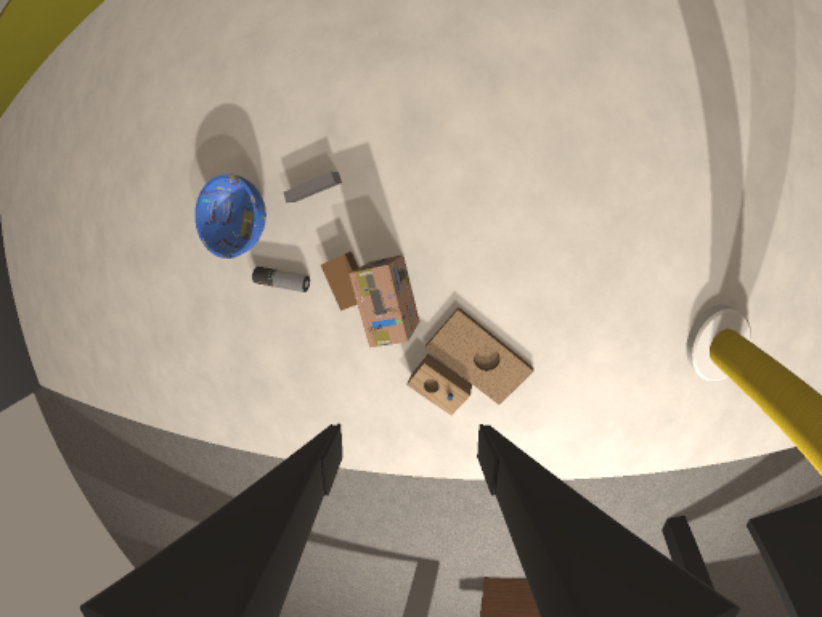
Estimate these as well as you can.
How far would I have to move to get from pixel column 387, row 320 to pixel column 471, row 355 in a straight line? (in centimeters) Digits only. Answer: 11
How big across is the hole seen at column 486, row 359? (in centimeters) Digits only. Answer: 3
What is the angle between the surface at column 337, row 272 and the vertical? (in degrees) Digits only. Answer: 90
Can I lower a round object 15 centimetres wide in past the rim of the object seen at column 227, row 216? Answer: No
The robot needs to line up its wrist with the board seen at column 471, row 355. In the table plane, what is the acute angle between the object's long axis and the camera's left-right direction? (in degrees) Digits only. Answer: 37
